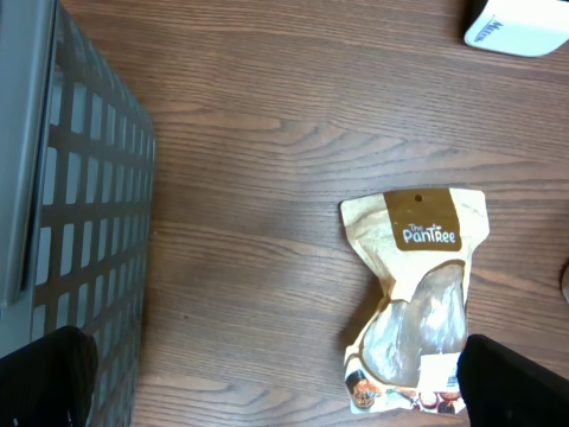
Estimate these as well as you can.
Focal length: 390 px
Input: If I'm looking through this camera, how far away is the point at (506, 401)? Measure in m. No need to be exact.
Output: Roughly 0.08 m
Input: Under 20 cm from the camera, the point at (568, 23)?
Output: No
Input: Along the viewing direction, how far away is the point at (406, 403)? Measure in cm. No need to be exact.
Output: Roughly 38 cm
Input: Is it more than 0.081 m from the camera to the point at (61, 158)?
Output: Yes
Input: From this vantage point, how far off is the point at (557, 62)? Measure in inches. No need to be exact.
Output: Roughly 16 in
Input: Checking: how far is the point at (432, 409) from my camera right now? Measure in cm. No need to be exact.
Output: Roughly 39 cm
